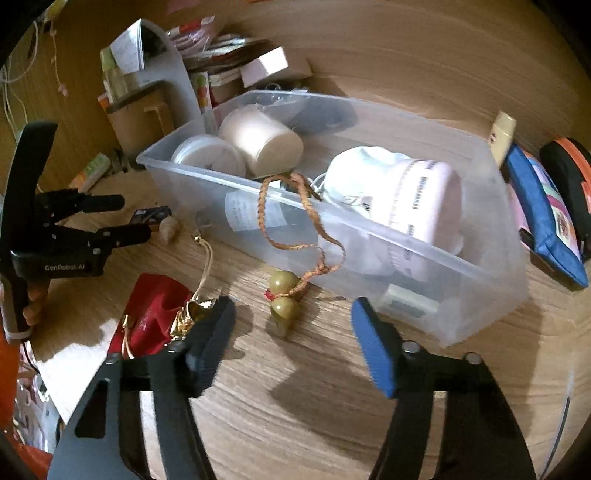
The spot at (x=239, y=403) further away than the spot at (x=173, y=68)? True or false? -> False.
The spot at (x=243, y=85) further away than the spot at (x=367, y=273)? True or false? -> True.
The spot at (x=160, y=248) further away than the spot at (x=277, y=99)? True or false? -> False.
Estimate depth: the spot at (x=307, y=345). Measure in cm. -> 12.3
